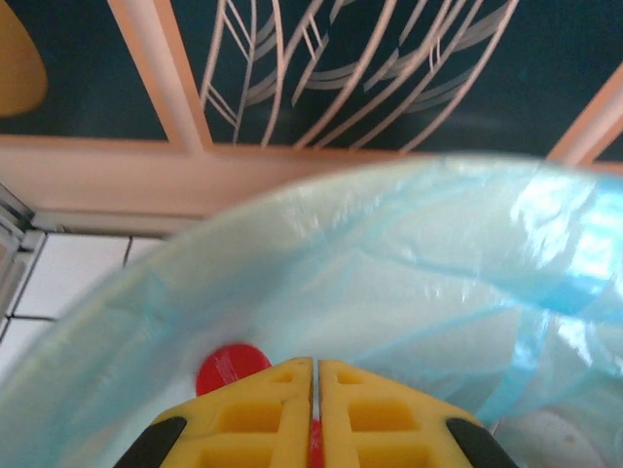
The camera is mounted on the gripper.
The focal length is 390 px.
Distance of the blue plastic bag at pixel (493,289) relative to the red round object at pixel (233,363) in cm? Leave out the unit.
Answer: 10.0
